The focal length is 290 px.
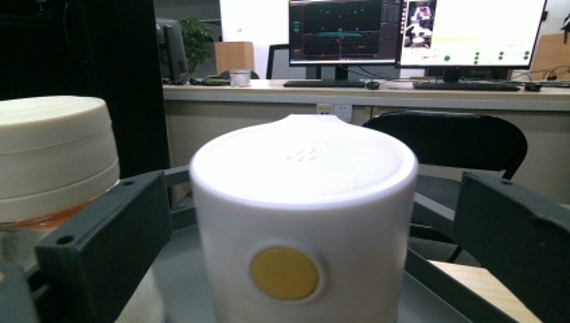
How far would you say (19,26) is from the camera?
3.706 feet

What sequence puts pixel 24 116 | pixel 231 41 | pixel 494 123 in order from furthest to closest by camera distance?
pixel 231 41, pixel 494 123, pixel 24 116

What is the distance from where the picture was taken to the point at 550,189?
1.28m

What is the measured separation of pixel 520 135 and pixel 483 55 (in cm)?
87.8

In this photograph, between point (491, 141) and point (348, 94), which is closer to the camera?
point (491, 141)

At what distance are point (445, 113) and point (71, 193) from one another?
2.802ft

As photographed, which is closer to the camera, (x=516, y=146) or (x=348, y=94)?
(x=516, y=146)

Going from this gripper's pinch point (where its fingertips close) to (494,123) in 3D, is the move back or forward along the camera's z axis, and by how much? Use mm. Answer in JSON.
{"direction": "forward", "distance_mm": 631}

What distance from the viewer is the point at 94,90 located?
1.33m

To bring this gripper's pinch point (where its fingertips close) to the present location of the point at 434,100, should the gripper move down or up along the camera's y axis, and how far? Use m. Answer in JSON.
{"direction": "up", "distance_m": 0.276}

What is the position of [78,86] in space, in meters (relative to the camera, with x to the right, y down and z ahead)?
(-0.945, -0.343, 1.336)

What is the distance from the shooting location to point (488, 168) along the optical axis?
0.79 meters

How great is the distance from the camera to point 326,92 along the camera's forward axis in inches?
57.26

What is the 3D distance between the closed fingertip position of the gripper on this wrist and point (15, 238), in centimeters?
12.2

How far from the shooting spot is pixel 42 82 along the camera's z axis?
1225mm

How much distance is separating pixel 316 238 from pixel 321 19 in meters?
1.76

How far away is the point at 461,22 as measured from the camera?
4.571 ft

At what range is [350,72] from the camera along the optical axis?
5.770 ft

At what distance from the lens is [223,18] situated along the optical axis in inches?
158.29

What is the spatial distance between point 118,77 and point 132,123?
0.699ft

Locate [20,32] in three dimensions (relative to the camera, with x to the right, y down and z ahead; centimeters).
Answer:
(-102.6, -50.1, 113.7)

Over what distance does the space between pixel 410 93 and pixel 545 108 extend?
510 millimetres

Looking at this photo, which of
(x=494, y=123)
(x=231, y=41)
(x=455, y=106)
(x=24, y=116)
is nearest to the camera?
(x=24, y=116)

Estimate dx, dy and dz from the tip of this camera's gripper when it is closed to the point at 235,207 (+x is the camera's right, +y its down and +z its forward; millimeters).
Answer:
(-20, 4, -43)

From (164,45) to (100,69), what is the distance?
0.64 meters

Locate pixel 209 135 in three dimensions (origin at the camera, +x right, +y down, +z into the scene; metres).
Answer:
(-0.426, -0.149, 1.660)
